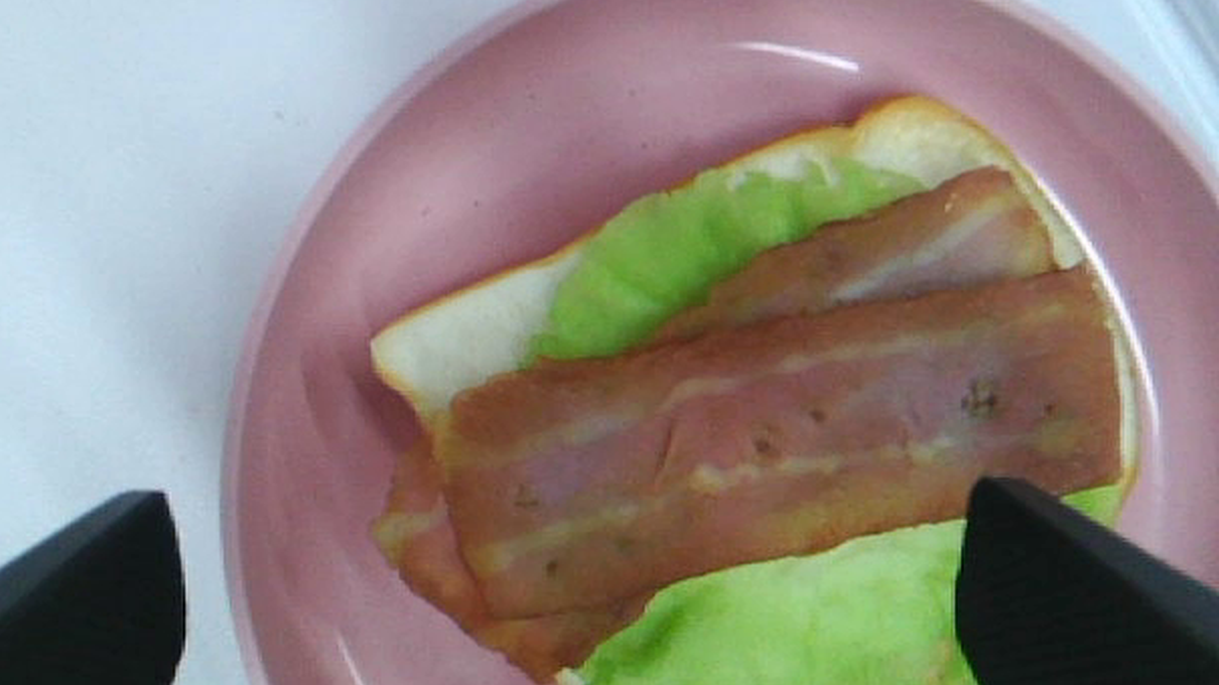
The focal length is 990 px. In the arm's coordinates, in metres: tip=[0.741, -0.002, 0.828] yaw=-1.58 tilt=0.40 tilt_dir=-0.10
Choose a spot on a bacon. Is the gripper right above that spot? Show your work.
Bacon: pixel (617, 478)
Spot straight below the gripper: (549, 479)
Error right in the image ≈ 0.012 m
Error up in the image ≈ 0.000 m
Image right, in the arm's axes = (cos(yaw), sin(yaw)) = (cos(-1.58), sin(-1.58)) = (-0.009, -1.000)
Image up, in the arm's axes = (-sin(yaw), cos(yaw)) = (1.000, -0.009)
Move = error right * image right + error up * image up = 0.012 * (-0.009, -1.000) + 0.000 * (1.000, -0.009) = (0.000, -0.012) m
New position = tip + move = (0.741, -0.002) + (0.000, -0.012) = (0.741, -0.014) m
Distance to move = sqrt(0.000^2 + (-0.012)^2) = 0.012 m
Lined up (within 0.02 m)? 0.012 < 0.02, so yes
